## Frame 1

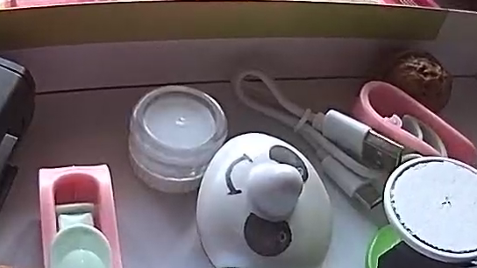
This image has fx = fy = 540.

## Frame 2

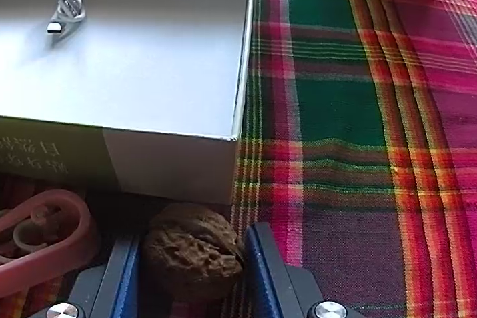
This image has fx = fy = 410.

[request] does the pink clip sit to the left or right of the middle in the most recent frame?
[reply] left
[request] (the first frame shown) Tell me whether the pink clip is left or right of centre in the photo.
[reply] right
